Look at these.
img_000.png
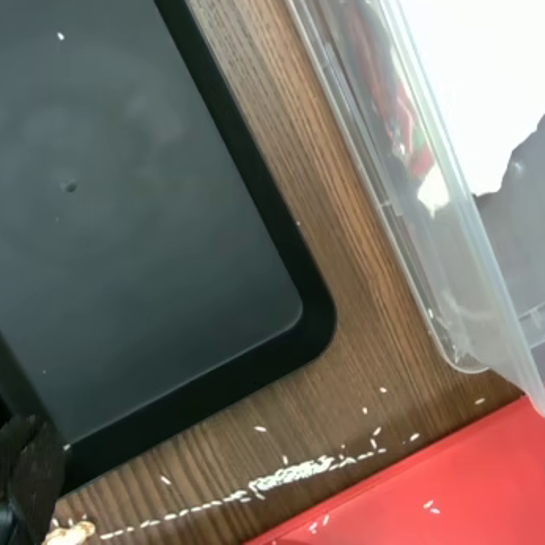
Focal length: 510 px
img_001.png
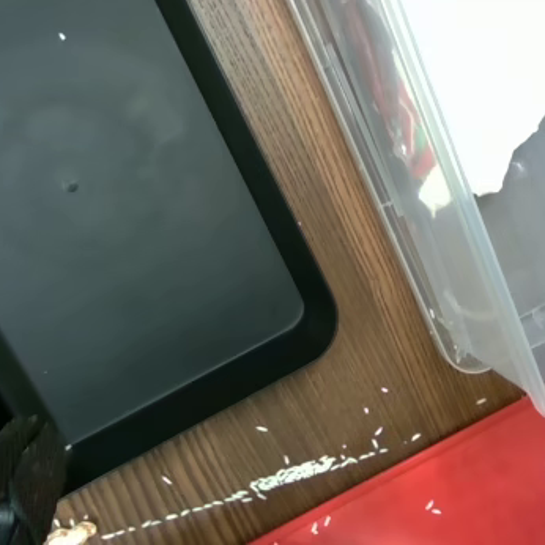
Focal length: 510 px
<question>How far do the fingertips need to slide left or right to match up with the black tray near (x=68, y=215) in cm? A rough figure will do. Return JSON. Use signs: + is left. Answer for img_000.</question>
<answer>{"left_cm": 12}</answer>
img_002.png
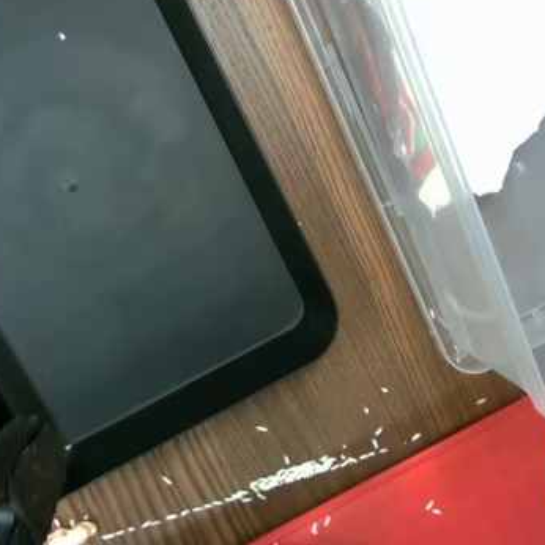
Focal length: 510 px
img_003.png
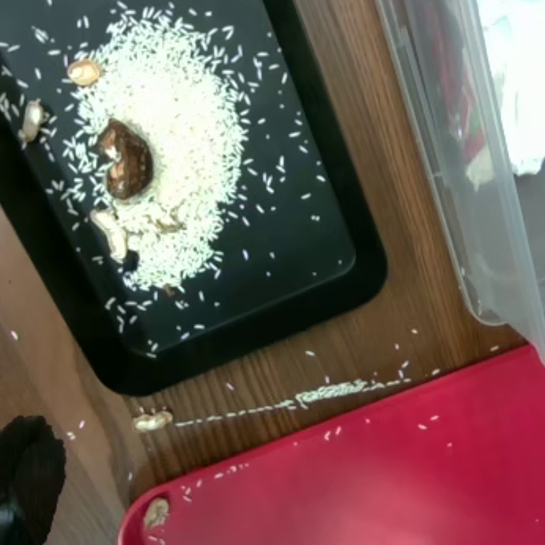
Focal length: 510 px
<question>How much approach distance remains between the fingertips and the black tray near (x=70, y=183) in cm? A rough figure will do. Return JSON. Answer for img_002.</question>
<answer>{"estimate_cm": 19}</answer>
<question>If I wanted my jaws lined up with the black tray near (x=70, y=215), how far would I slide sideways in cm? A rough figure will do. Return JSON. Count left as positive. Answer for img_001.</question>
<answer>{"left_cm": 12}</answer>
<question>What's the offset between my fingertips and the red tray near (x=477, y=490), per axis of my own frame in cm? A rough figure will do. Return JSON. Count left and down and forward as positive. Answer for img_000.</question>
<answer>{"left_cm": -11, "down_cm": 20, "forward_cm": 16}</answer>
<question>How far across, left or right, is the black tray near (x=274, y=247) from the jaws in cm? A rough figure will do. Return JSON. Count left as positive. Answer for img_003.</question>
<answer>{"left_cm": 2}</answer>
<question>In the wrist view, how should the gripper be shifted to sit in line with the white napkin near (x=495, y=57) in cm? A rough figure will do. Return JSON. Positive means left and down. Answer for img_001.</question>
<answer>{"left_cm": -11, "down_cm": -5}</answer>
